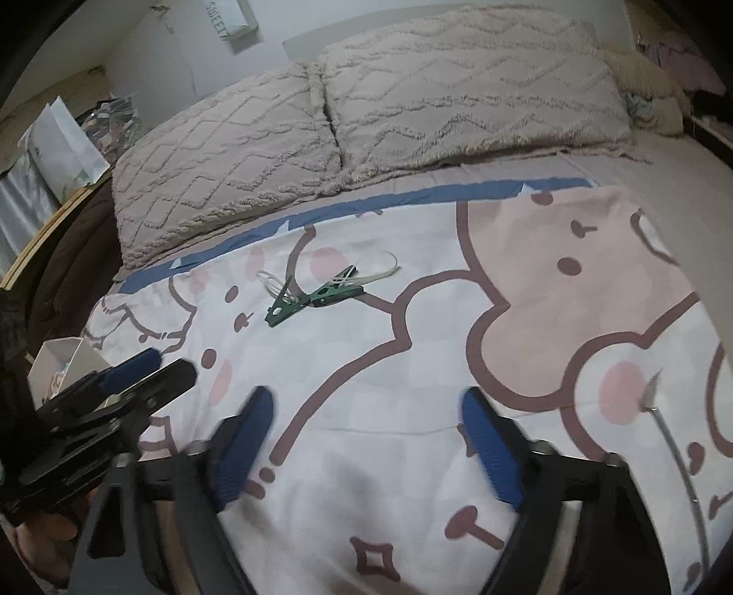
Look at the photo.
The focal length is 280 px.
Say the depth of the point at (x=148, y=324). Measure in meters. Tell me briefly.
Answer:
The depth of the point at (x=148, y=324) is 0.360 meters.
In this picture, how far from the camera is the point at (x=515, y=110) in meters? Tell me briefly.
Answer:
The point at (x=515, y=110) is at a depth of 0.354 meters.
Tell me: the point at (x=251, y=104) or the point at (x=377, y=201), which is nearer the camera? Answer in a sentence.
Answer:
Comparing the point at (x=251, y=104) and the point at (x=377, y=201), the smaller distance from the camera belongs to the point at (x=377, y=201).
